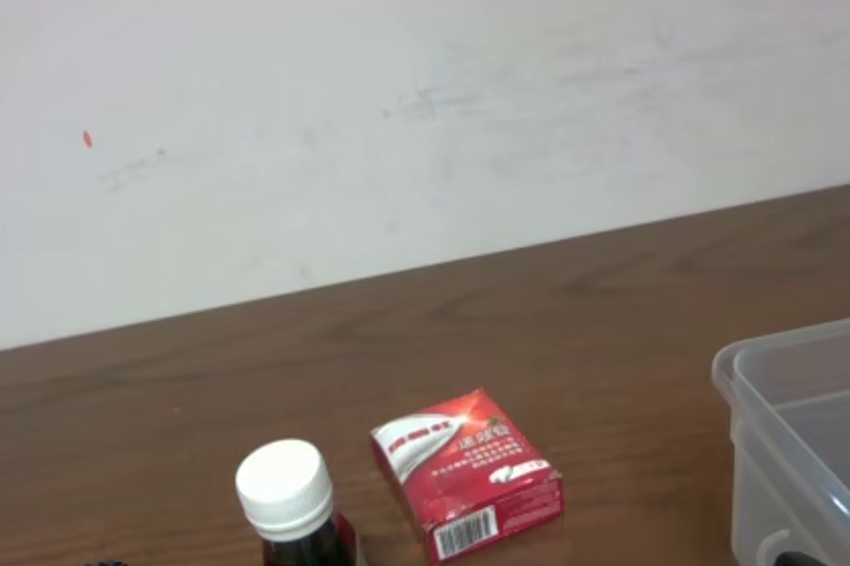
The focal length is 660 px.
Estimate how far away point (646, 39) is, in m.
0.540
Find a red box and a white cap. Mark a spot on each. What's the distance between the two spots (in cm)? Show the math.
Red box: pixel (463, 467), depth ≈ 32.2 cm
White cap: pixel (282, 479), depth ≈ 22.0 cm
Gap in the image plane ≈ 6.6 cm
Depth gap = 32.2 - 22.0 = 10.2 cm
Total distance = √(gap in the image plane² + depth gap²) = √(6.6² + 10.2²) = 12.1 cm
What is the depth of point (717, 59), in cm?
55.4
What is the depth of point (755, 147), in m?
0.597
